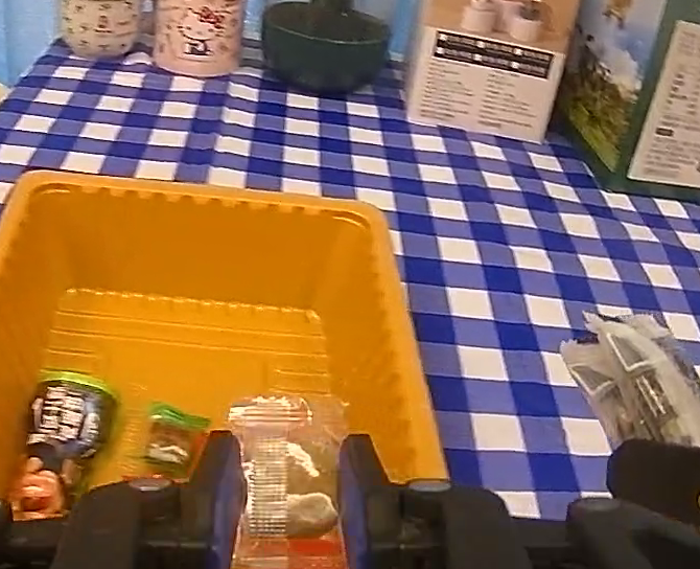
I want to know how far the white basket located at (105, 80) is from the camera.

Not in the image

Check which of the orange tray located at (65, 279) and the spot at (20, 294) is farther from the camera.

The orange tray located at (65, 279)

Are the camera and the spot at (21, 169) more than 10 in apart? Write 1 for yes and 0 for no.

1

Estimate the camera's range to the spot at (632, 338).

8.5 in

Is the small cup located at (103, 15) set back farther from the camera than the spot at (122, 412)? Write 1 for yes and 0 for no.

1

Locate the green box with one point.

(666, 60)

